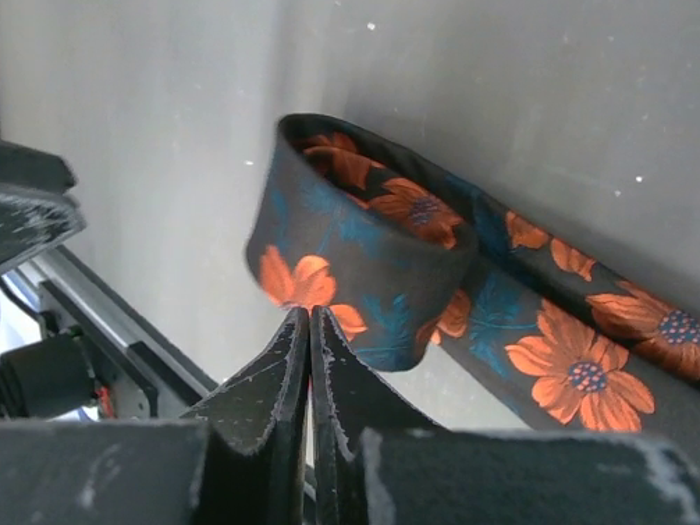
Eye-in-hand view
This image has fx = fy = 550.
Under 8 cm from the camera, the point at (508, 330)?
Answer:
no
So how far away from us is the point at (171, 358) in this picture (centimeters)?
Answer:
36.1
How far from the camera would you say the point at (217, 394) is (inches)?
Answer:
3.5
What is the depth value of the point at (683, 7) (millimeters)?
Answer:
131
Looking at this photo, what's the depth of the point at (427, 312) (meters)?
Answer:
0.160
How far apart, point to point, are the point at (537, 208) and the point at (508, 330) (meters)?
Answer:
0.039
